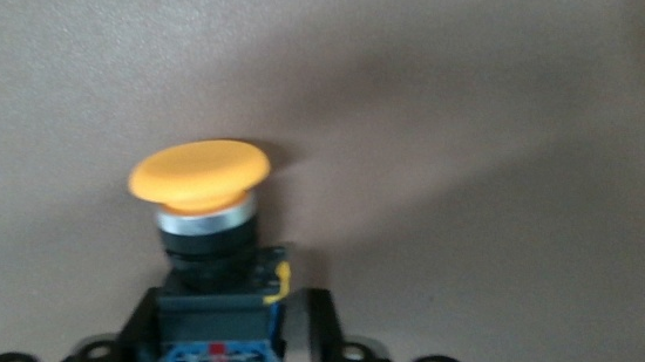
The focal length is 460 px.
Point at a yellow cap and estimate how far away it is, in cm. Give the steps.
Position in the image: (197, 177)
Endpoints: (130, 189), (269, 166)
Span in the image = sqrt((269 - 130)^2 + (189 - 166)^2) = 141 px
Real span ≈ 3.9 cm
Distance = focal length * real span / span in the image = 460 * 3.9 / 141 = 12.7 cm
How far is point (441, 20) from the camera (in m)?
0.132
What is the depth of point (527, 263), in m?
0.147
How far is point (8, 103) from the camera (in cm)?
15.0
